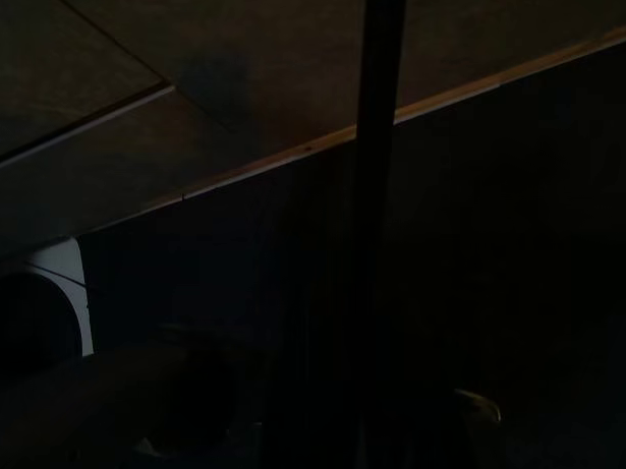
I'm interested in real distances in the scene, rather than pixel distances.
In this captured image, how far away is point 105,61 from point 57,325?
663 millimetres

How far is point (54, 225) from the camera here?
2.246 feet

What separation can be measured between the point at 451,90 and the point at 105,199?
1.755ft

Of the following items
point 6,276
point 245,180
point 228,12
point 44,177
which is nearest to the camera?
point 228,12

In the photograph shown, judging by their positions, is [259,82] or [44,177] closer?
[259,82]

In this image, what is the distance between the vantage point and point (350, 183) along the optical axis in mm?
644

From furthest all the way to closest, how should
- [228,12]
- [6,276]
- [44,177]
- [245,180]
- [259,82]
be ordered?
[6,276] → [245,180] → [44,177] → [259,82] → [228,12]

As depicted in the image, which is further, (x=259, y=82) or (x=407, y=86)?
(x=407, y=86)

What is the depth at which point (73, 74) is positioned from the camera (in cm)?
34.0

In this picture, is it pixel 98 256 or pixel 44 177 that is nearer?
pixel 44 177

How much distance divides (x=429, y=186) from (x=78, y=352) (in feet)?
2.372

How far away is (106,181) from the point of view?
0.562 metres

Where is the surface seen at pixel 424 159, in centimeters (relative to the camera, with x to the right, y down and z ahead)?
(16.8, -11.4, 61.3)

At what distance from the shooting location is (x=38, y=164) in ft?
1.531

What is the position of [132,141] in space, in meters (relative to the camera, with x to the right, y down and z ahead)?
(-0.209, -0.108, 0.469)

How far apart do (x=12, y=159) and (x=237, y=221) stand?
1.088ft

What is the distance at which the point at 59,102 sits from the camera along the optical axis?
37.0 centimetres

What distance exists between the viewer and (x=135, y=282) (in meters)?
0.763

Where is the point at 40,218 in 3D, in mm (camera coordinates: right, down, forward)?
(-429, -26, 635)

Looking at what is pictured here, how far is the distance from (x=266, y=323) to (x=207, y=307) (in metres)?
0.114

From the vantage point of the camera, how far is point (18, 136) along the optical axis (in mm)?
407

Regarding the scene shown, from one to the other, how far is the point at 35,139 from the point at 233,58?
230 millimetres

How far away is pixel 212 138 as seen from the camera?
1.678 feet
